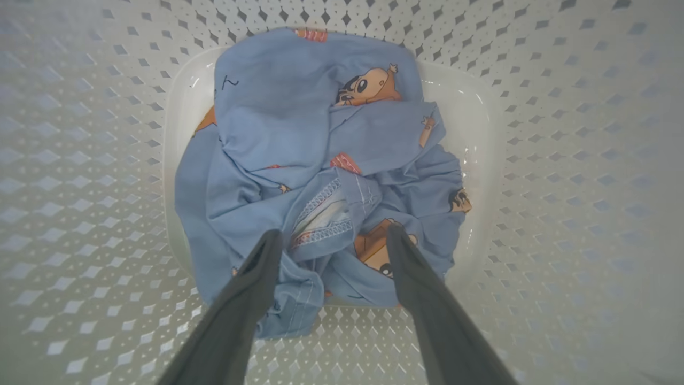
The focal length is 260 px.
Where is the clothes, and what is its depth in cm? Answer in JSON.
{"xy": [277, 117], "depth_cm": 14.4}
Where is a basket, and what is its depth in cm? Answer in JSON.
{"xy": [561, 160], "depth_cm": 13.3}
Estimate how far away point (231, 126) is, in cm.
14.4
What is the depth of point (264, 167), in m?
0.144
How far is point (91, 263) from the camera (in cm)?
12.1
